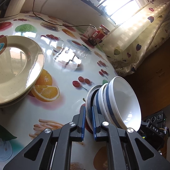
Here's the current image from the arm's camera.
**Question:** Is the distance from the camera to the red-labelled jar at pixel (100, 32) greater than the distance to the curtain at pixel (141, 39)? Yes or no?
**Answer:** No.

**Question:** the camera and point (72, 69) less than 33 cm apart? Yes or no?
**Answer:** Yes.

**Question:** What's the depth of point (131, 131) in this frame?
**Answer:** 5.8 cm.

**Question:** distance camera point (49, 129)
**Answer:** 6.6 cm.

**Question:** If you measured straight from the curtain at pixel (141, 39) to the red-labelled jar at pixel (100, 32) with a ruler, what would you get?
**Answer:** 39.7 cm.

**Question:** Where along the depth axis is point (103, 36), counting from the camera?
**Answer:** 39.2 cm.

